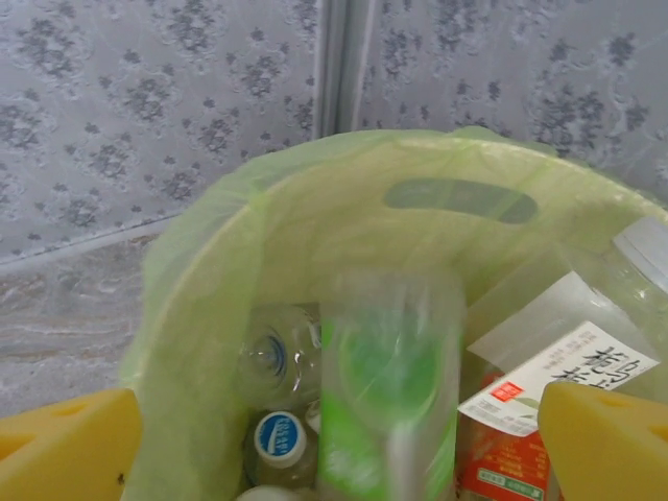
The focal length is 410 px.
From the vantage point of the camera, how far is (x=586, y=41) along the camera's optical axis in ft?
0.675

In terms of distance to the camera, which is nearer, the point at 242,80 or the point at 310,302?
the point at 310,302

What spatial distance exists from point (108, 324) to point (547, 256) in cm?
43.4

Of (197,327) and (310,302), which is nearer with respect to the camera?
(197,327)

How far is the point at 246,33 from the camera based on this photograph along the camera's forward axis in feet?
1.261

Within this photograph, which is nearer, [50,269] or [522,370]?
[522,370]

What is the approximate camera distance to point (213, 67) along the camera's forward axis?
39.8 centimetres

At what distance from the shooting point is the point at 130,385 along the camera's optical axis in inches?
5.04

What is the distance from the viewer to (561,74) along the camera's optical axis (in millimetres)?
224

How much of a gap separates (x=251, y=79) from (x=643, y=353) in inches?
15.84

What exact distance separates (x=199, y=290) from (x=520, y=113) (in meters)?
0.225

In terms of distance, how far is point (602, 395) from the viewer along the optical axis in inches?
3.22

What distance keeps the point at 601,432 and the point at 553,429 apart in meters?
0.016

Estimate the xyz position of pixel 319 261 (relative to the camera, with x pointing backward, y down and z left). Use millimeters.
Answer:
(-247, 6, 9)

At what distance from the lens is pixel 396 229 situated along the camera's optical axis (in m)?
0.254

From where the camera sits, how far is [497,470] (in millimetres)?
231

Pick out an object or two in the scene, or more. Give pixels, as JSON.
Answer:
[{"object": "blurred green-labelled clear plastic bottle", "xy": [388, 386]}]

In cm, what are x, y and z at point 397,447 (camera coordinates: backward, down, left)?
(-19.6, 9.5, -3.0)
